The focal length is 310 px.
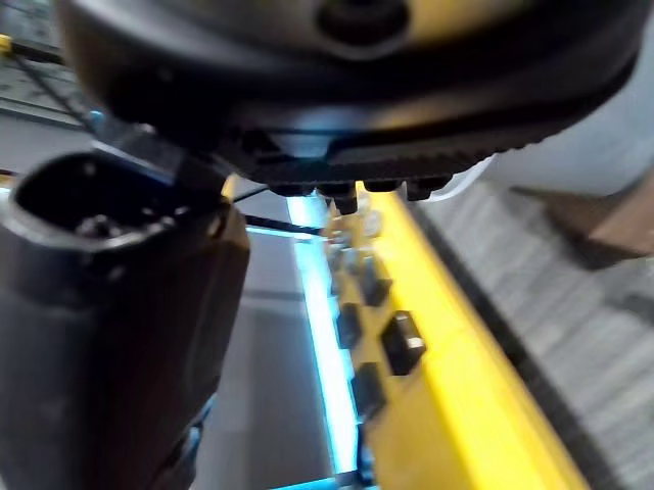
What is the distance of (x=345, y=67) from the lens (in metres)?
0.04

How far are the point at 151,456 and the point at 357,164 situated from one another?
7.3 cm

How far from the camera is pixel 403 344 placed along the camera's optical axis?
72.3cm

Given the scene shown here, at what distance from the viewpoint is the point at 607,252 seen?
0.59 meters

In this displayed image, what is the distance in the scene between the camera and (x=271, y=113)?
51 millimetres

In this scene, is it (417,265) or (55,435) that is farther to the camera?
(417,265)

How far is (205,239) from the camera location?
59 millimetres

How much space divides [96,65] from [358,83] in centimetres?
4.2

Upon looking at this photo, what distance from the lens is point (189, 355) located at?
64mm

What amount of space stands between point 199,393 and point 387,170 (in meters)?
0.07

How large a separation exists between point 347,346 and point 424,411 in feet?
1.07

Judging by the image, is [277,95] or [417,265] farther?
[417,265]

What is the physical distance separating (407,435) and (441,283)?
0.34 metres

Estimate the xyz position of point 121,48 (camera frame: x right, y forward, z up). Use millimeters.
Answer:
(-32, 45, 30)

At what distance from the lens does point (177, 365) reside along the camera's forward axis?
0.06m

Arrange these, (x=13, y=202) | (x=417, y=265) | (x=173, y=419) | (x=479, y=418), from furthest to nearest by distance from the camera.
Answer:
(x=417, y=265) > (x=479, y=418) > (x=173, y=419) > (x=13, y=202)

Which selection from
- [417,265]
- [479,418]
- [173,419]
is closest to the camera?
[173,419]

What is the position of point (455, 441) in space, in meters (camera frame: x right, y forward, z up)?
(0.224, 0.573, -0.354)

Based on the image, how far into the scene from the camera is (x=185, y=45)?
0.141ft

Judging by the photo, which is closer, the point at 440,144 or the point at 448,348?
the point at 440,144

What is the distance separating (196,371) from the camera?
68mm

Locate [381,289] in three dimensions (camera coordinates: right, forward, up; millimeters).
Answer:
(128, 836, -105)
